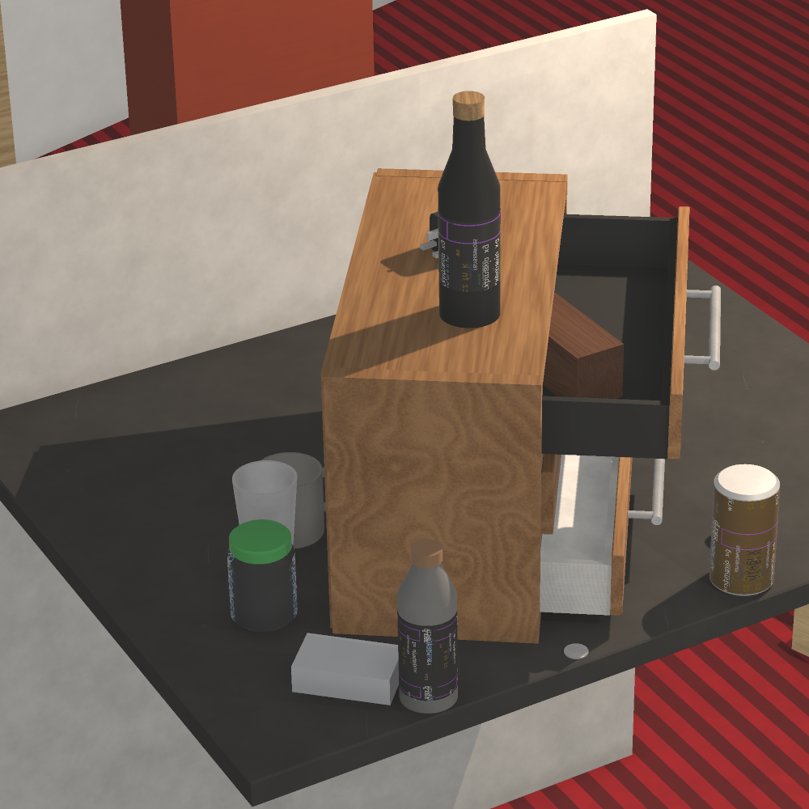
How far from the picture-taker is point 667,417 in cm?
259.1

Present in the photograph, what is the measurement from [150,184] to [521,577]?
2.334 ft

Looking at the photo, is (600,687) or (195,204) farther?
(600,687)

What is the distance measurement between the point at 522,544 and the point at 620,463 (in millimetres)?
219

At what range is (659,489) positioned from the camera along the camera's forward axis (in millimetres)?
2834

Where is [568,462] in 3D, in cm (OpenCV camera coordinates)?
(17.8, 6.3, 295.7)

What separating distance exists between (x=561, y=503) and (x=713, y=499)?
20.6 cm

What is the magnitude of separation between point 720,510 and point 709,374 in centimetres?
45.1

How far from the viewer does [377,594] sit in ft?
8.845

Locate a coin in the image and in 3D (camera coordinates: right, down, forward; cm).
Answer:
(576, 651), at (17.0, 24.4, 269.0)

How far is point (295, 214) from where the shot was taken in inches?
126.00

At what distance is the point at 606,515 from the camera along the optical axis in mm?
2865

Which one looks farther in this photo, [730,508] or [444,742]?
[444,742]

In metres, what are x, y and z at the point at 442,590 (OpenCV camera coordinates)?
(0.036, 0.174, 2.553)

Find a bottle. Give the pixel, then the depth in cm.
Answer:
(427, 632), 256.2 cm

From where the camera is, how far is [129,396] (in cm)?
313.6

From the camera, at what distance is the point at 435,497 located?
2.630 metres

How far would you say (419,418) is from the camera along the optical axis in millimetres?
2587

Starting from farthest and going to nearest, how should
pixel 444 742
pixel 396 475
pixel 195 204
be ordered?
1. pixel 444 742
2. pixel 195 204
3. pixel 396 475
